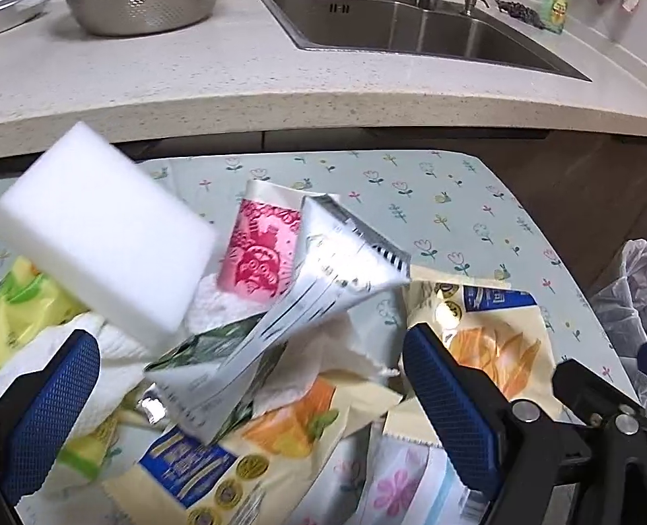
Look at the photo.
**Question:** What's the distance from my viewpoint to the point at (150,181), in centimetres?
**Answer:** 19.2

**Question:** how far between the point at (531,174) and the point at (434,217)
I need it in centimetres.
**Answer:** 32.0

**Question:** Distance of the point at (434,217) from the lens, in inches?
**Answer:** 14.2

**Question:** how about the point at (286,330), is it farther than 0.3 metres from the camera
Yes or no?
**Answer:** no

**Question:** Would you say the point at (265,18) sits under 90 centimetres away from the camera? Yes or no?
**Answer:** yes

